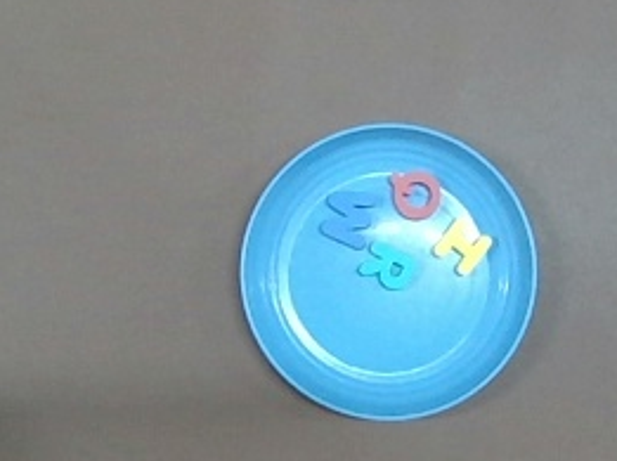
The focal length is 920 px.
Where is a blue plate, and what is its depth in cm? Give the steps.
Pixel: (386, 247)
Edges: (242, 271), (535, 271)
Size in pixels = 535 - 242 = 293 px
Physical size ≈ 19.7 cm
Distance = focal length * physical size / size in pixels = 920 * 19.7 / 293 = 61.9 cm
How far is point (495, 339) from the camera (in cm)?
62.0
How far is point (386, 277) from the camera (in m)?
0.63
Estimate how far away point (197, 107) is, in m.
0.63
